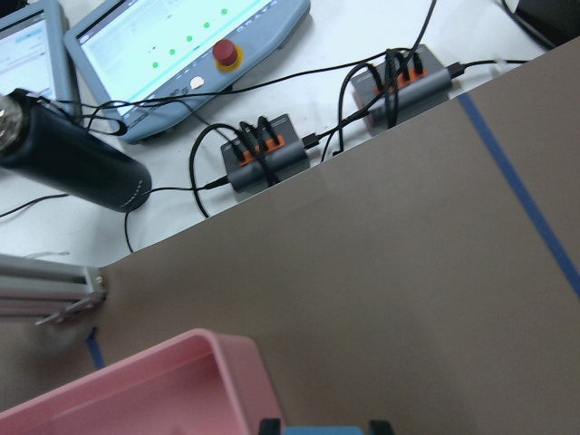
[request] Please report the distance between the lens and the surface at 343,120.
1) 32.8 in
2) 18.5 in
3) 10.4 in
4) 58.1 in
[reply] 2
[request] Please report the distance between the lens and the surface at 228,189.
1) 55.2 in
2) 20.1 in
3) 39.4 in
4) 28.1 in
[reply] 2
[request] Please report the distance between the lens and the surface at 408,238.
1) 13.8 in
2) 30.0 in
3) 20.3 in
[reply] 1
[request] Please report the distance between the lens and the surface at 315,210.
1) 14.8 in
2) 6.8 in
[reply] 1
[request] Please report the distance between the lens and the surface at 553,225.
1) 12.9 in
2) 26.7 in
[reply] 1
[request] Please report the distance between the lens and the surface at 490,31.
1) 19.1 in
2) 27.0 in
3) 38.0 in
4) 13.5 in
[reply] 1
